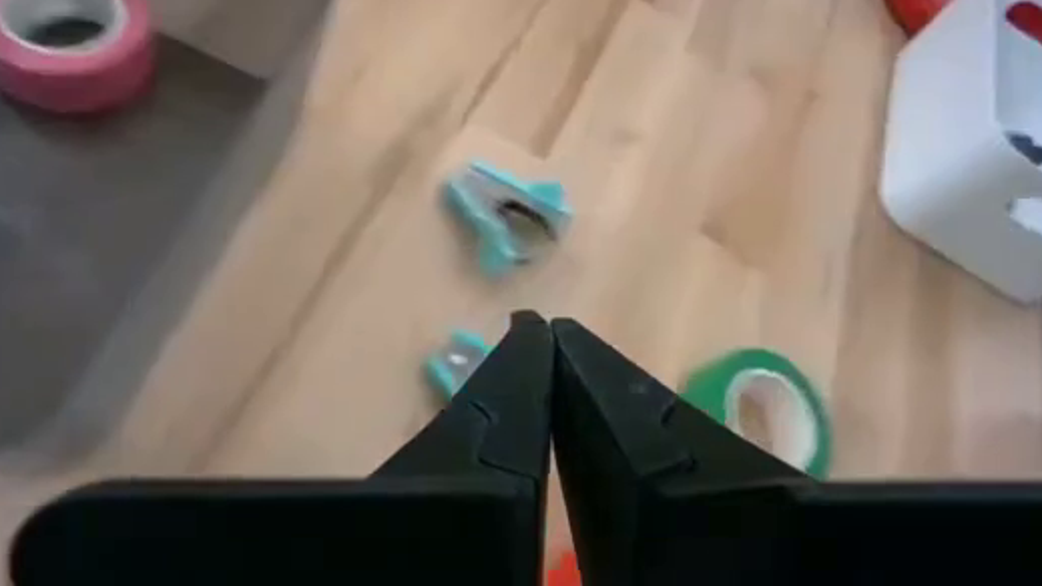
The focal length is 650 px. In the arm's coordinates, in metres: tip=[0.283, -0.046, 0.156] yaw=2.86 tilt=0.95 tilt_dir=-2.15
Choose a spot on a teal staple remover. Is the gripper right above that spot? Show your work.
Teal staple remover: pixel (494, 201)
Going straight down, the gripper lands at: (345, 501)
Gap right in the image ≈ 0.057 m
Gap up in the image ≈ 0.142 m
Image right, in the arm's axes = (cos(yaw), sin(yaw)) = (cos(2.86), sin(2.86)) = (-0.961, 0.278)
Image up, in the arm's axes = (-sin(yaw), cos(yaw)) = (-0.278, -0.961)
Move = gap right * image right + gap up * image up = 0.057 * (-0.961, 0.278) + 0.142 * (-0.278, -0.961) = (-0.094, -0.121) m
Target = tip + move = (0.283, -0.046) + (-0.094, -0.121) = (0.189, -0.167) m
Distance to move = sqrt((-0.094)^2 + (-0.121)^2) = 0.153 m
Lined up (within 0.02 m)? 0.153 >= 0.02, so no
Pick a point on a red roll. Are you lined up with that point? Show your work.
Red roll: pixel (57, 13)
Going straight down, the gripper lands at: (345, 501)
Gap right in the image ≈ -0.149 m
Gap up in the image ≈ 0.179 m
Image right, in the arm's axes = (cos(yaw), sin(yaw)) = (cos(2.86), sin(2.86)) = (-0.961, 0.278)
Image up, in the arm's axes = (-sin(yaw), cos(yaw)) = (-0.278, -0.961)
Move = gap right * image right + gap up * image up = -0.149 * (-0.961, 0.278) + 0.179 * (-0.278, -0.961) = (0.093, -0.213) m
Target = tip + move = (0.283, -0.046) + (0.093, -0.213) = (0.376, -0.259) m
Distance to move = sqrt(0.093^2 + (-0.213)^2) = 0.232 m
Lined up (within 0.02 m)? 0.232 >= 0.02, so no
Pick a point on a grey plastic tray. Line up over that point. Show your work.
Grey plastic tray: pixel (35, 225)
Going straight down, the gripper lands at: (345, 501)
Gap right in the image ≈ -0.132 m
Gap up in the image ≈ 0.091 m
Image right, in the arm's axes = (cos(yaw), sin(yaw)) = (cos(2.86), sin(2.86)) = (-0.961, 0.278)
Image up, in the arm's axes = (-sin(yaw), cos(yaw)) = (-0.278, -0.961)
Move = gap right * image right + gap up * image up = -0.132 * (-0.961, 0.278) + 0.091 * (-0.278, -0.961) = (0.102, -0.124) m
Target = tip + move = (0.283, -0.046) + (0.102, -0.124) = (0.385, -0.170) m
Distance to move = sqrt(0.102^2 + (-0.124)^2) = 0.161 m
Lined up before the move (within 0.02 m)? 0.161 >= 0.02, so no
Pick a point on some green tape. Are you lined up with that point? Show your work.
Green tape: pixel (753, 374)
Going straight down, the gripper lands at: (345, 501)
Gap right in the image ≈ 0.189 m
Gap up in the image ≈ 0.064 m
Image right, in the arm's axes = (cos(yaw), sin(yaw)) = (cos(2.86), sin(2.86)) = (-0.961, 0.278)
Image up, in the arm's axes = (-sin(yaw), cos(yaw)) = (-0.278, -0.961)
Move = gap right * image right + gap up * image up = 0.189 * (-0.961, 0.278) + 0.064 * (-0.278, -0.961) = (-0.199, -0.009) m
Target = tip + move = (0.283, -0.046) + (-0.199, -0.009) = (0.084, -0.055) m
Distance to move = sqrt((-0.199)^2 + (-0.009)^2) = 0.199 m
Lined up (within 0.02 m)? 0.199 >= 0.02, so no
